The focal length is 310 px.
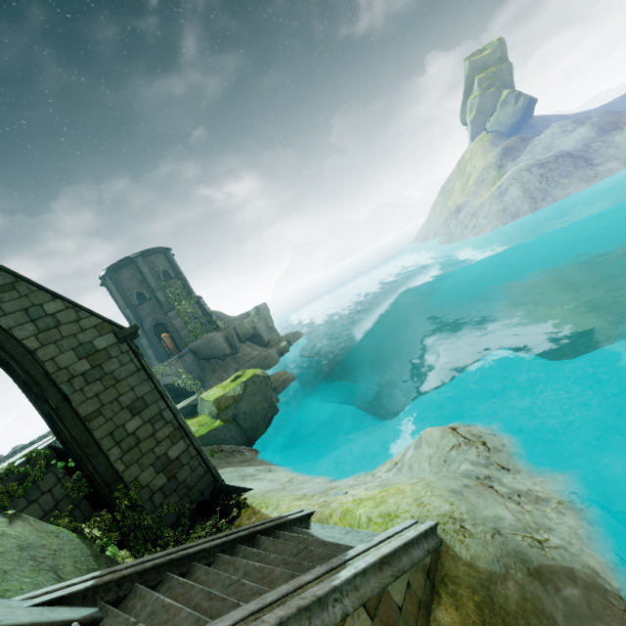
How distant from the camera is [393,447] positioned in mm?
9867

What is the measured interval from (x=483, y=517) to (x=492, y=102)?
70.6m

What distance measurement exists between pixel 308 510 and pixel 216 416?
8.28 m

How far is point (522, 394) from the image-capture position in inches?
359

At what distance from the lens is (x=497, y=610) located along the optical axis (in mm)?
3816

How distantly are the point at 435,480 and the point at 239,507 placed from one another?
15.1 ft

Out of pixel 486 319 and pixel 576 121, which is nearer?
pixel 486 319

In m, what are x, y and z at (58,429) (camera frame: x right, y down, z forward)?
(-5.45, 2.50, 6.69)

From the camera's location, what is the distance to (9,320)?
655 cm

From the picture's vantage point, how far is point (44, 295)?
7.12m

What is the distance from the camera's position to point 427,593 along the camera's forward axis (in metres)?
3.96

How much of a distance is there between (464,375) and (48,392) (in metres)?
12.4

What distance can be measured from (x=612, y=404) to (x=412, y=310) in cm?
3534

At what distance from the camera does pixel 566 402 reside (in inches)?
316

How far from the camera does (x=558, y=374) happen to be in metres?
9.15

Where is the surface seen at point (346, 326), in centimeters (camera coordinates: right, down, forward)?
(681, 266, 6316)

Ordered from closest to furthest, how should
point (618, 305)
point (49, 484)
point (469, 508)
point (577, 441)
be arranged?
point (469, 508) < point (577, 441) < point (49, 484) < point (618, 305)

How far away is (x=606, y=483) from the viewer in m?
5.82

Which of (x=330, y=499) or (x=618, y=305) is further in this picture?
(x=618, y=305)

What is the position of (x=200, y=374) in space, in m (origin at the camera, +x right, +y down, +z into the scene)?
(-9.81, 5.31, 27.19)

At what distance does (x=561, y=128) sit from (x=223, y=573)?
51438mm

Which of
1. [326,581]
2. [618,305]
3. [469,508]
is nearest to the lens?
[326,581]

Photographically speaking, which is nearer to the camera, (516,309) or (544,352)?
(544,352)
